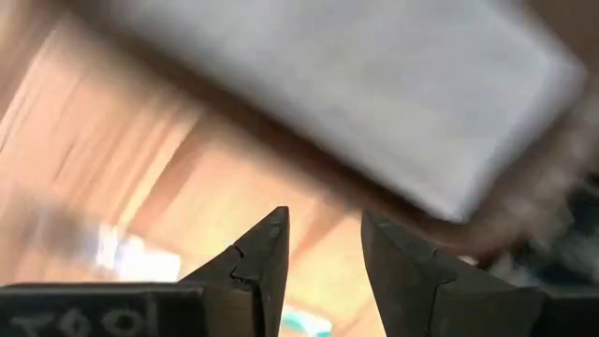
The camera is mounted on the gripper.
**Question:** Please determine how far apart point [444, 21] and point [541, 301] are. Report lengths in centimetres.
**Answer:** About 17.7 centimetres apart.

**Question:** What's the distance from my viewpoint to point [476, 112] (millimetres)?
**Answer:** It's about 188 millimetres away.

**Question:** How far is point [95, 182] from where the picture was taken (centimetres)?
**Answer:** Close to 18.9 centimetres.

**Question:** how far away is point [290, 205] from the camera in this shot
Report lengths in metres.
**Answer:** Estimated at 0.207 metres.

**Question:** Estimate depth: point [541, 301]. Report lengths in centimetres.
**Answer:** Its depth is about 3.7 centimetres.

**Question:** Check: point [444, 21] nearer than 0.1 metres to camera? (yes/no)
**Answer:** no

